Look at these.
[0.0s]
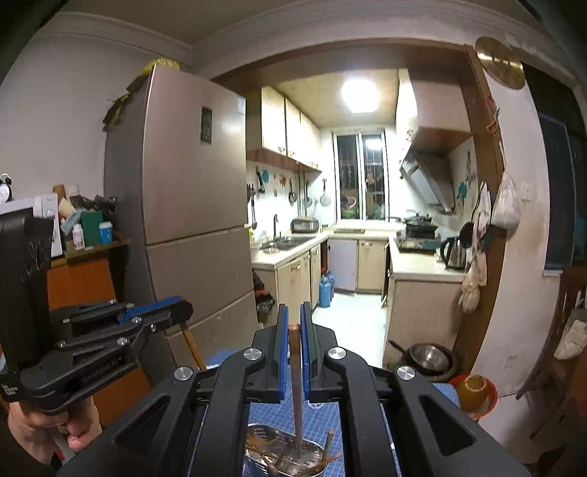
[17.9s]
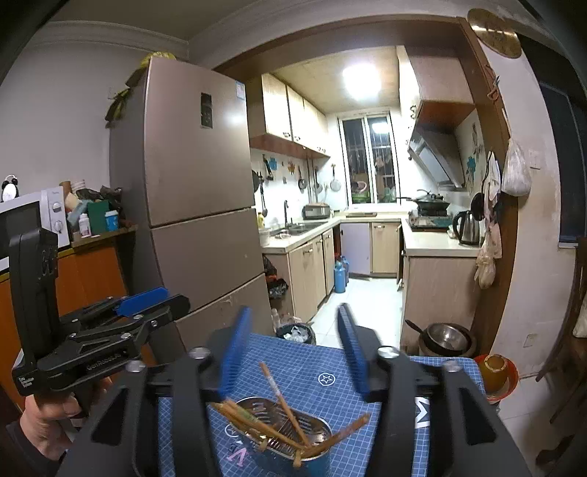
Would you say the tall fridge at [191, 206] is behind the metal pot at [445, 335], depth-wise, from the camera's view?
No.
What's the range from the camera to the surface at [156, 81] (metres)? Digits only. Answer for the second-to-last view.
0.54
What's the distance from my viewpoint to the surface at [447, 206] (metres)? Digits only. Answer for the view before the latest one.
1.54
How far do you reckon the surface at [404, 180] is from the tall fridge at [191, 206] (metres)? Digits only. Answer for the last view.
2.90
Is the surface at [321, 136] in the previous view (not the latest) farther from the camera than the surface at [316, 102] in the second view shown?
Yes.
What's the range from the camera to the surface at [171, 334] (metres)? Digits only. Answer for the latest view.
0.79
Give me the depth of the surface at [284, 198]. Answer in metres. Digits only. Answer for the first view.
2.93
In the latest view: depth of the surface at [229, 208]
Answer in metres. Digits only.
0.96
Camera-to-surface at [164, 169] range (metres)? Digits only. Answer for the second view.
0.67
